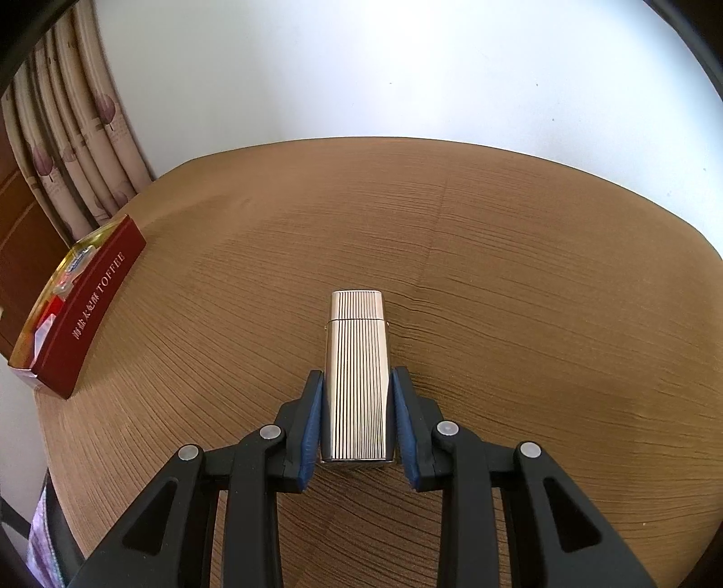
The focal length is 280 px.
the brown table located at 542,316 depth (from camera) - 15 centimeters
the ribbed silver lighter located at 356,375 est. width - 3 centimeters
